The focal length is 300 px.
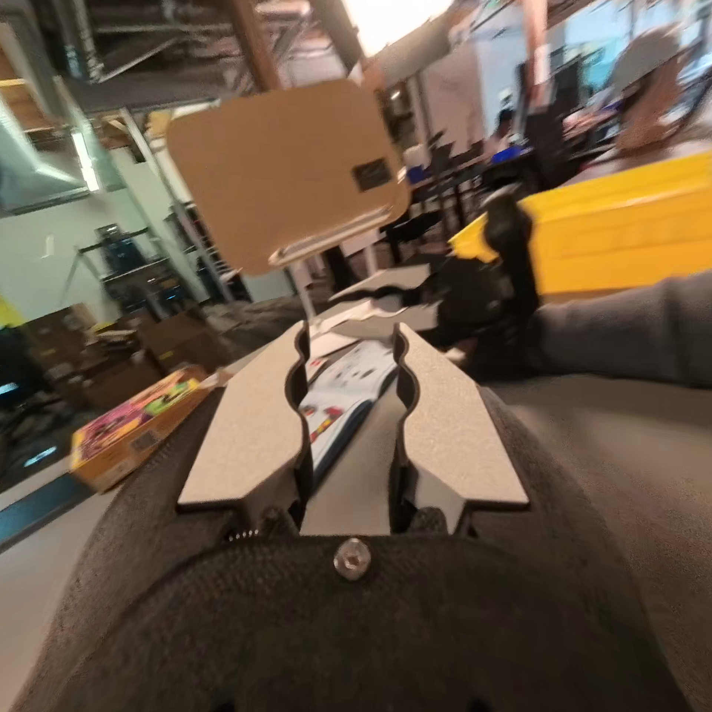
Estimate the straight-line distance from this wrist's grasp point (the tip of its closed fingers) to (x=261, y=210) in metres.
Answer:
0.387

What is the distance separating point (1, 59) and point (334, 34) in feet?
14.107

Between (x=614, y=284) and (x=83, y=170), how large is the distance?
6.279 m

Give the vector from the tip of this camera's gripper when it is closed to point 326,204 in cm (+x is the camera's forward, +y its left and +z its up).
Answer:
(33.0, 4.8, 22.9)

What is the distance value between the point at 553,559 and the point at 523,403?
24.0cm

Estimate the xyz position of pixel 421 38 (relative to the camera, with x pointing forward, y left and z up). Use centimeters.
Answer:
(71.3, -15.6, 75.9)

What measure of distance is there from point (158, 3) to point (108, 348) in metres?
2.778

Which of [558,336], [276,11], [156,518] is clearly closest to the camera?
[156,518]

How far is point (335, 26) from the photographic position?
2.211 ft

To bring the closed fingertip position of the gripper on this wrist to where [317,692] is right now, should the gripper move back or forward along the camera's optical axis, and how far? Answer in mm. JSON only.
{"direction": "back", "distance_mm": 114}

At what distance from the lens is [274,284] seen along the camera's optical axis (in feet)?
14.815

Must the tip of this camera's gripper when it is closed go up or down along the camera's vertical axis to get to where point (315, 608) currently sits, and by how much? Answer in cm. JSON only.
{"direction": "down", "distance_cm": 5.3}

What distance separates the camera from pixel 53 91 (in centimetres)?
234.6

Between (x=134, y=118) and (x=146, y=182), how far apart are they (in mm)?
1484

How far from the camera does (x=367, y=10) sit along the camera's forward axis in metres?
0.666

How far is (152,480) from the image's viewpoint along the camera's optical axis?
0.066m

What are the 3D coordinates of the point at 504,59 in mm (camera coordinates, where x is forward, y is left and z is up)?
(4860, -2422, 4829)

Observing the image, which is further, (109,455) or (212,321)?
(212,321)

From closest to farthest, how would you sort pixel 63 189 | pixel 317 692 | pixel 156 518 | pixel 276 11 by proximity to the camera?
pixel 317 692
pixel 156 518
pixel 276 11
pixel 63 189

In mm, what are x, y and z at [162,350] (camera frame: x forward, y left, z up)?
(2455, 1589, 41)

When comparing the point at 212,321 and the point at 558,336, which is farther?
the point at 212,321

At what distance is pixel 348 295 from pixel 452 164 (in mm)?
2806

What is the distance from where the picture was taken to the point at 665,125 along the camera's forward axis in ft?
3.777

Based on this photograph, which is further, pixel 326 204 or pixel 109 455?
pixel 326 204

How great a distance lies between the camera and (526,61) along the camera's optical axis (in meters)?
4.827

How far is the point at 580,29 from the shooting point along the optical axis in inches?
173.48

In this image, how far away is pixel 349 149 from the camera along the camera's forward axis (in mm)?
492
